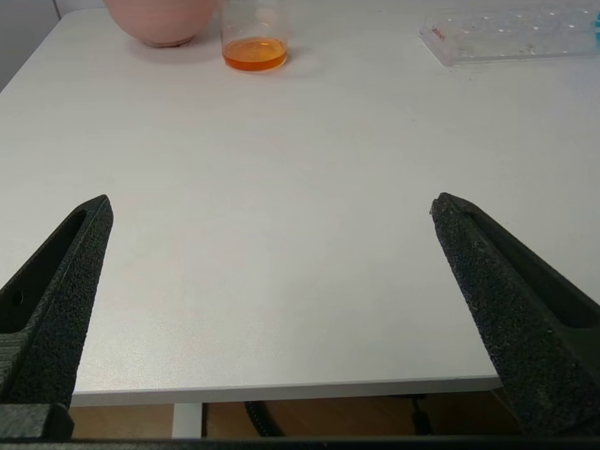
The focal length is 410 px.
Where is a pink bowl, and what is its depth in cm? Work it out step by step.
Location: (163, 21)
Opposite edges: (116, 22), (208, 22)
Size in the image = 208 - 116 = 92 px
Physical size ≈ 10.9 cm
Depth = focal length × physical size / size in the image = 410 × 10.9 / 92 = 48.6 cm
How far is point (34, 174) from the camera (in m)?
0.34
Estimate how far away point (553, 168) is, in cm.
31.2
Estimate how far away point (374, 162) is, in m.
0.33
